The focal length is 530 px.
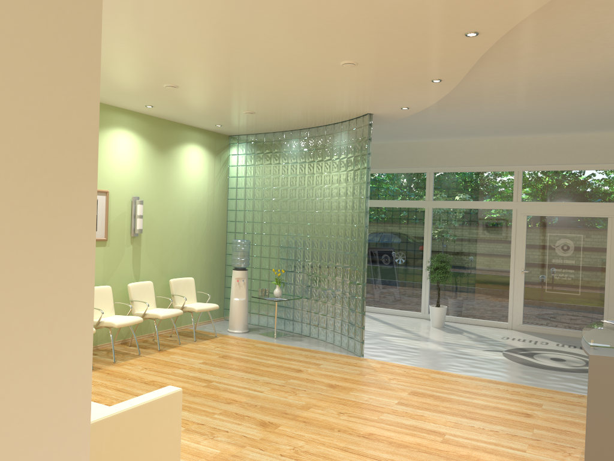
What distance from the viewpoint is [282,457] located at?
414 cm

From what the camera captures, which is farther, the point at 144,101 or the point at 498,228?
the point at 498,228

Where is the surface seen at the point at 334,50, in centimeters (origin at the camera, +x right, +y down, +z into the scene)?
(24, -158, 468)

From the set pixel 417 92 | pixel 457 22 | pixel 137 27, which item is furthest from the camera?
pixel 417 92

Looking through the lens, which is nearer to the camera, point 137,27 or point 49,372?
point 49,372

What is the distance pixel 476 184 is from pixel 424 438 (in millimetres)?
6496

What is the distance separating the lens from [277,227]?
9.03m

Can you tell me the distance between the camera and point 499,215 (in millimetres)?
9897

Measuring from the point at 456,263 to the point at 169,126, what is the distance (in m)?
5.85

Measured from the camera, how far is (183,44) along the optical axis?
15.2 feet

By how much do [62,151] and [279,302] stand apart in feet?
23.1

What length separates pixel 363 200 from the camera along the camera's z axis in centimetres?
736

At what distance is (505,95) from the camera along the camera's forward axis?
6.65 meters

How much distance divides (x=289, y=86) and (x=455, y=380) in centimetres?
397

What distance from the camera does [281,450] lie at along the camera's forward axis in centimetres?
427

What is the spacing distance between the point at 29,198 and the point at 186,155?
6.82 m

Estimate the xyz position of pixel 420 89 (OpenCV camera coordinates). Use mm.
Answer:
(1264, -1564, 5914)

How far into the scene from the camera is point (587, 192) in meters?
9.18

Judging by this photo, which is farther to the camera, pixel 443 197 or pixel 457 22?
pixel 443 197

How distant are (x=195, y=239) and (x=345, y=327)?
2993 mm

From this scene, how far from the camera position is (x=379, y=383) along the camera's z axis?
617cm

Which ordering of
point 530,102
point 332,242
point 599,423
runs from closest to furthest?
point 599,423 → point 530,102 → point 332,242

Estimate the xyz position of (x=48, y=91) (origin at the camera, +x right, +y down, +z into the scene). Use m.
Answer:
(-1.01, -0.54, 2.07)
